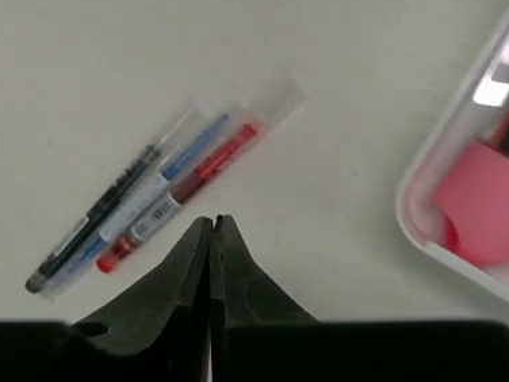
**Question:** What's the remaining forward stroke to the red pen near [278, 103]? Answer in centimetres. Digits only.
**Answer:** 11

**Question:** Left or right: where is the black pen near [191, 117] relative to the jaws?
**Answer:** left

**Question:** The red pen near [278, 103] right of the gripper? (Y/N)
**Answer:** Y.

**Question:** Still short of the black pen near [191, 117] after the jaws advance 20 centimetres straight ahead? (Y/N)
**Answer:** N.

